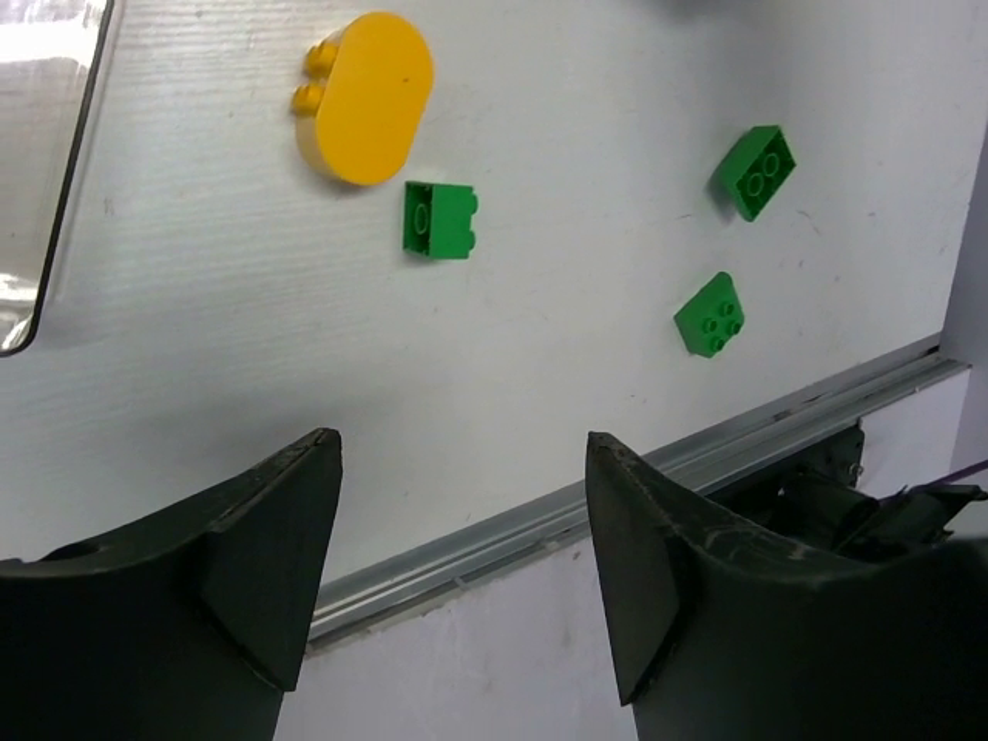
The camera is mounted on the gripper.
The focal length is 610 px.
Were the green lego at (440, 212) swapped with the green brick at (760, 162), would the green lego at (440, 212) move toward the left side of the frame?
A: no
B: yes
A
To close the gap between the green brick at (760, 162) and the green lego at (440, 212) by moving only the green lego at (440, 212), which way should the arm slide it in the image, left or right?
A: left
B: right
B
